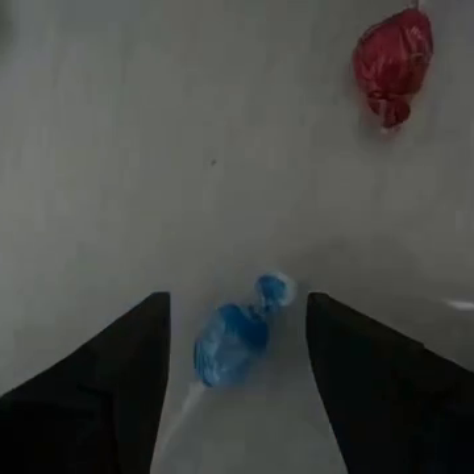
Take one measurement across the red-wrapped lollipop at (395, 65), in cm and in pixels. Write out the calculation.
True span ≈ 2.1 cm
Opposite edges: (356, 48), (424, 77)
Span in the image = sqrt((424 - 356)^2 + (77 - 48)^2) = 74 px
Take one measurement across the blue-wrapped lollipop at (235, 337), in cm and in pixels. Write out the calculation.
True span ≈ 4.2 cm
Opposite edges: (206, 384), (276, 273)
Span in the image = sqrt((276 - 206)^2 + (384 - 273)^2) = 131 px
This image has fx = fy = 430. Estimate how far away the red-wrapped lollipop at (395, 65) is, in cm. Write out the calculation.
Depth = focal length * true span / span in the image = 430 * 2.1 / 74 = 12.2 cm
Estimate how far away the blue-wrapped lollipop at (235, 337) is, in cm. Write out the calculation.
Depth = focal length * true span / span in the image = 430 * 4.2 / 131 = 13.8 cm
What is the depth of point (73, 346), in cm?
16.3
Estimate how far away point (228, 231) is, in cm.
14.8
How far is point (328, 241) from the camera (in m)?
0.138
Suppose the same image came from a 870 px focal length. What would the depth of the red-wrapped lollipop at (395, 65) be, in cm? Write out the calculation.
Depth = focal length * true span / span in the image = 870 * 2.1 / 74 = 24.7 cm
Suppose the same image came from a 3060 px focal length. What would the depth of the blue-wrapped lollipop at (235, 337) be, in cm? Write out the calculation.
Depth = focal length * true span / span in the image = 3060 * 4.2 / 131 = 98.1 cm
